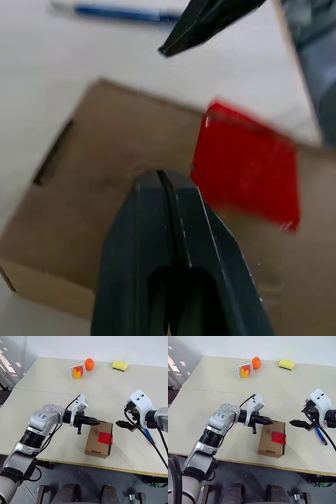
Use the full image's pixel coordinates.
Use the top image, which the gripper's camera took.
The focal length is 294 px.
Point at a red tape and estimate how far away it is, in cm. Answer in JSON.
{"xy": [245, 166], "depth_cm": 10.6}
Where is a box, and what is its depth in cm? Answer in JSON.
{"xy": [118, 147], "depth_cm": 11.2}
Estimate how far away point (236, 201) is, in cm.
10.2
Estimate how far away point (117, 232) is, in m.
0.07
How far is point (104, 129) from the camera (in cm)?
11.7
